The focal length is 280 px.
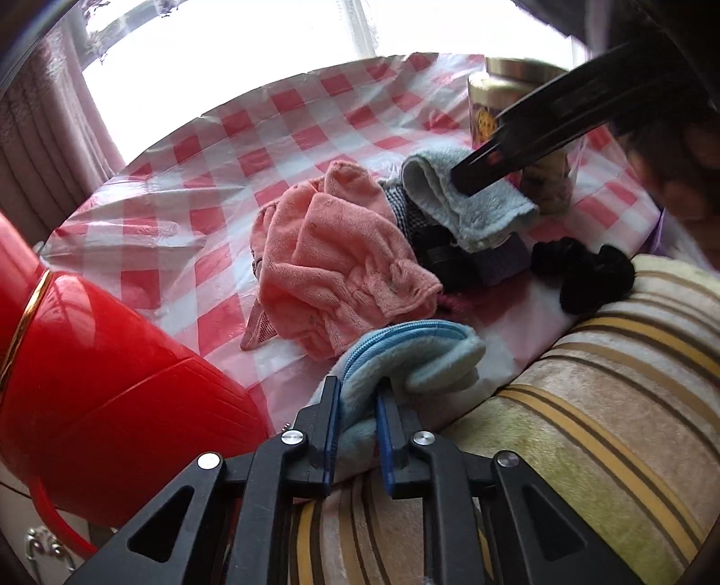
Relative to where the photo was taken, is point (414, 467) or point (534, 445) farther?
point (534, 445)

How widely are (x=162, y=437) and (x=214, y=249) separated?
0.301 meters

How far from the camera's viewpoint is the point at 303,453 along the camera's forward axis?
74mm

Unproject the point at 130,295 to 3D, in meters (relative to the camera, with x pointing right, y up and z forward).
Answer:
(-0.273, 0.018, 0.255)

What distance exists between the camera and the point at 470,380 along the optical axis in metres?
0.122

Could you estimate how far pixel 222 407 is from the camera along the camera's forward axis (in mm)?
131

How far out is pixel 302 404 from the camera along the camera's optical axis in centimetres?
18.2

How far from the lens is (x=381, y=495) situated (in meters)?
0.122

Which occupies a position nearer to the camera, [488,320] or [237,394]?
[237,394]

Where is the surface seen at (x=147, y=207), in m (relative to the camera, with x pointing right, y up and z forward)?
(-0.314, 0.155, 0.312)

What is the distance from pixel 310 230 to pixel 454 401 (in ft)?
0.460

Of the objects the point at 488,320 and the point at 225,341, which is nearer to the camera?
the point at 488,320

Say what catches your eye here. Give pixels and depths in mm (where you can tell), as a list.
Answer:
- red flask (90, 382)
- red-checked tablecloth (279, 116): 428 mm
- pale blue-grey towel (477, 207): 170 mm
- pink towel (334, 251): 164 mm
- light blue fluffy zip pouch (404, 355): 111 mm
- striped cushion (608, 405)

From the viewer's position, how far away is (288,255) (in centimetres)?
16.9

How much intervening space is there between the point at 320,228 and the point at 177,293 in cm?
24.0

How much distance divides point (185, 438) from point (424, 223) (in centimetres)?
19.3

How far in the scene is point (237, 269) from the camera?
0.954ft

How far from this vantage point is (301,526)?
0.130 metres
